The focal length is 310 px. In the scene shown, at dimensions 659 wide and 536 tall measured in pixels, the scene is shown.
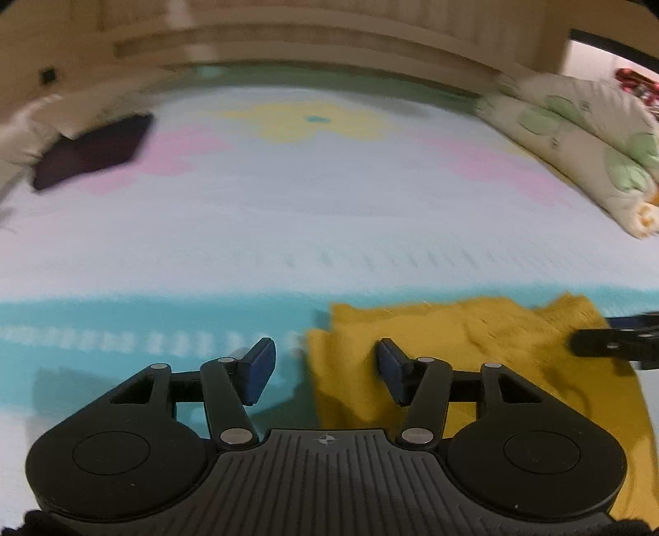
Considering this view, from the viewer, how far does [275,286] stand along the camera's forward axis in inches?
7.63

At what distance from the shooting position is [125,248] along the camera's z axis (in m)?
0.204

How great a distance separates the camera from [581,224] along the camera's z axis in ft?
1.120

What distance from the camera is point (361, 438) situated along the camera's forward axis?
62mm

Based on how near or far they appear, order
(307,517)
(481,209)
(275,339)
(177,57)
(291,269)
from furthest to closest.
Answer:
(177,57) → (481,209) → (291,269) → (275,339) → (307,517)

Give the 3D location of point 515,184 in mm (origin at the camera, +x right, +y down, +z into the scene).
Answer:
(288, -144, 391)

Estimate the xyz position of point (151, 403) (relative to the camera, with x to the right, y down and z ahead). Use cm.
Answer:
(-4.9, 3.5, 7.0)

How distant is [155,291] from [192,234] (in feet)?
0.209

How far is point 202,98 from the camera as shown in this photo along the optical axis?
0.560 m

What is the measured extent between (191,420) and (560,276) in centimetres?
32.6

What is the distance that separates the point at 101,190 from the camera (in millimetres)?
267

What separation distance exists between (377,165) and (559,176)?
47.0cm

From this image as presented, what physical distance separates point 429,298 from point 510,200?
0.253 meters

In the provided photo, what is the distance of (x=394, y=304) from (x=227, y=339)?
10.5 centimetres

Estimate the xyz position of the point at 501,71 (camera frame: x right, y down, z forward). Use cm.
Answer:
(68.6, -81.9, 85.7)

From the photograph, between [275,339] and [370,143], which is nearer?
[275,339]

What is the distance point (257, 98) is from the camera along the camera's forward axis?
0.561 meters

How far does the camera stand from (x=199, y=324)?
165 millimetres

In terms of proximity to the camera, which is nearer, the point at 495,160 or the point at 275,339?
the point at 275,339

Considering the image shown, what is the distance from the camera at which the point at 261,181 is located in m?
0.295

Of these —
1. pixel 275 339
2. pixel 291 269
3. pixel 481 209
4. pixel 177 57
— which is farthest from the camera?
pixel 177 57

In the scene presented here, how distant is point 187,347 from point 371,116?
0.539 meters

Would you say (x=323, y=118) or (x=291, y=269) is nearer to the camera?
(x=291, y=269)
